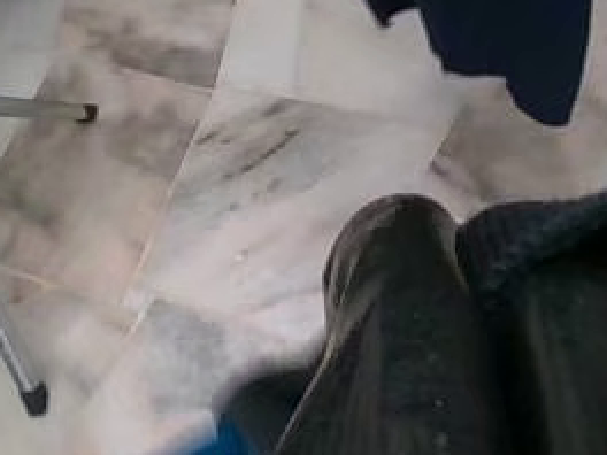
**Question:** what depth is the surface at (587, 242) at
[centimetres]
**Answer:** About 7.2 centimetres from the camera.

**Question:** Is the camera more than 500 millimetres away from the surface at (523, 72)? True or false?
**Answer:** true

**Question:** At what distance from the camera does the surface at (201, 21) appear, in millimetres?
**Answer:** Approximately 1330 millimetres.

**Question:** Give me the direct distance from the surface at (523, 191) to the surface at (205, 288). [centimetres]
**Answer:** The distance is about 37.3 centimetres.

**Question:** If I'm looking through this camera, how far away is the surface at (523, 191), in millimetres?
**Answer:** It's roughly 996 millimetres from the lens.

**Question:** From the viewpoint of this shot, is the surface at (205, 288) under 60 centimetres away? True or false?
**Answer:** false

